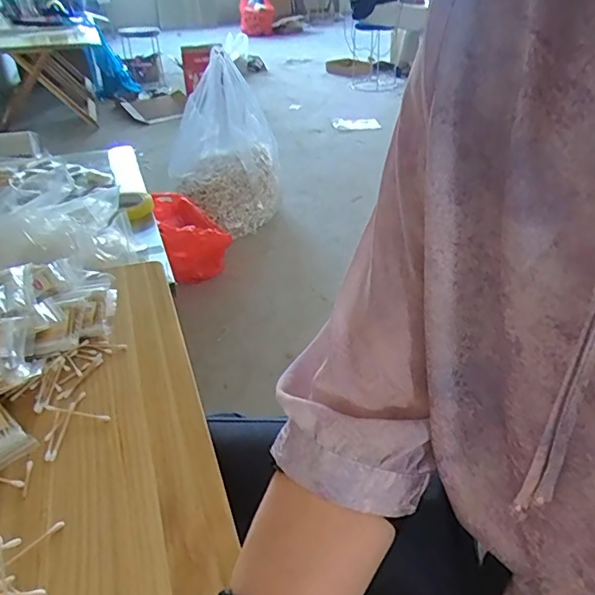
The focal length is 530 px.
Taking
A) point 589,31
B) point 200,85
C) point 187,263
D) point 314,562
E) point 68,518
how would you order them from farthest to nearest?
point 200,85, point 187,263, point 68,518, point 314,562, point 589,31

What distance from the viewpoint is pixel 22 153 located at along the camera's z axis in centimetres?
189.5

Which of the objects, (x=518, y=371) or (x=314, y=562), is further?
(x=314, y=562)

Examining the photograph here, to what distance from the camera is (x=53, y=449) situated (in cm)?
52.1

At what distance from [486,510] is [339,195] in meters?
1.82

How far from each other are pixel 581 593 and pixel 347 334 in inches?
6.57

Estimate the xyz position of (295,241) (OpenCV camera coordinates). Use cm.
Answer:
(-0.7, -19.5, 182.2)

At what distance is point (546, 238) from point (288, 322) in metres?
1.27

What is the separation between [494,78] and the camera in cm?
21.8

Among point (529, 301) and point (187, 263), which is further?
point (187, 263)

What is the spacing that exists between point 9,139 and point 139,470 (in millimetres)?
1709

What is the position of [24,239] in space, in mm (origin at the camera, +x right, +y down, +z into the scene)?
(-447, -95, 863)

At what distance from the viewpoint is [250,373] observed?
1.34 metres

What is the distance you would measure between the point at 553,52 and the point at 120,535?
463mm

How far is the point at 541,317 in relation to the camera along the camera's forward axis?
217mm

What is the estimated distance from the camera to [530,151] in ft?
0.68

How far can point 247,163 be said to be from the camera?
1858mm

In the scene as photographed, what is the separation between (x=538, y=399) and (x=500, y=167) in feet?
0.34

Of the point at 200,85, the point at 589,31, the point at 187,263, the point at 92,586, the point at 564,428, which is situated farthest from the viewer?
the point at 200,85

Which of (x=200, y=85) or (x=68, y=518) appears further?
(x=200, y=85)

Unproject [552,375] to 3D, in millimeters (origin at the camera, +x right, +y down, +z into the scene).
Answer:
(106, 32, 219)

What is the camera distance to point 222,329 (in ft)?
4.71

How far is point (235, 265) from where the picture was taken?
1.67 metres
